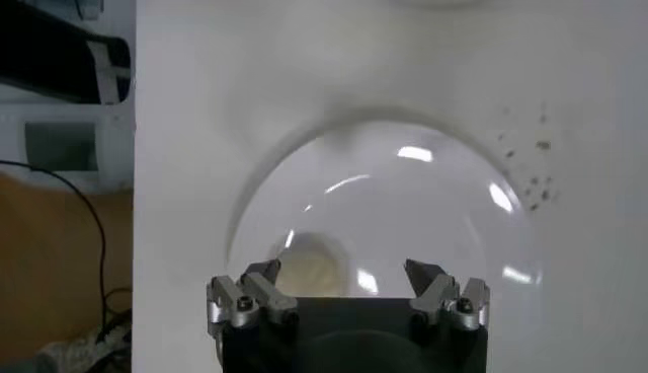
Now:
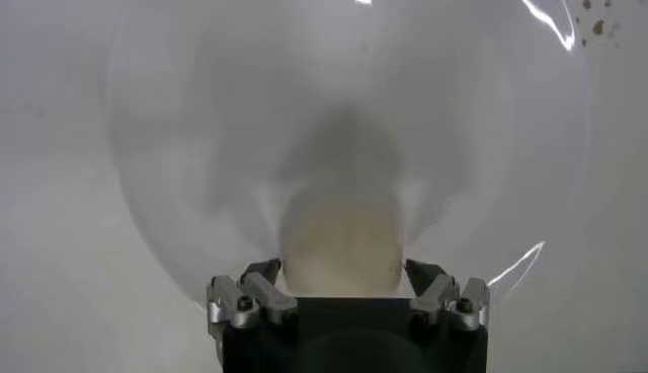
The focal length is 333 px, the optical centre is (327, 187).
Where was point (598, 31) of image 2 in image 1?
[548, 199]
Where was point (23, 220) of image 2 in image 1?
[167, 350]
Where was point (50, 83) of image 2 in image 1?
[188, 260]
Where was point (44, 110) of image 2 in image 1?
[183, 278]
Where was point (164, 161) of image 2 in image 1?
hidden
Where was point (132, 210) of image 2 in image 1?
hidden
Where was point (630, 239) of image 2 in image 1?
[598, 347]
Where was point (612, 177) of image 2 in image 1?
[575, 300]
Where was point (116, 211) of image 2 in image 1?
hidden
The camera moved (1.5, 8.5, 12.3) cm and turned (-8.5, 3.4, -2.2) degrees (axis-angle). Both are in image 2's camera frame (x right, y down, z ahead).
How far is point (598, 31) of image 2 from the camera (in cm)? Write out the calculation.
In image 1: (548, 199)
Lens distortion: small
Corrected for the turn = (548, 199) rotated by (8.5, -3.4, 2.2) degrees = (522, 158)
Disparity in y = 158 - 31 = 127 px
Pixels from centre = 158 - 187 = -29 px
Depth = (focal length * move down - pixels from centre * move ahead) / disparity = (333 * 8.5 - (-29) * 12.3) / 127 = (2830.5 - (-356.7)) / 127 = 3187.2 / 127 = 25.1 cm
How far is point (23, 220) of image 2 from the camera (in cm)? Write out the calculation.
In image 1: (167, 350)
Lens distortion: small
Corrected for the turn = (167, 350) rotated by (8.5, -3.4, 2.2) degrees = (147, 290)
Disparity in x = 147 - 23 = 124 px
Pixels from centre = 147 - 327 = -180 px
Depth = (focal length * move right - pixels from centre * move ahead) / disparity = (333 * 1.5 - (-180) * 12.3) / 124 = (499.5 - (-2214)) / 124 = 2713.5 / 124 = 21.9 cm
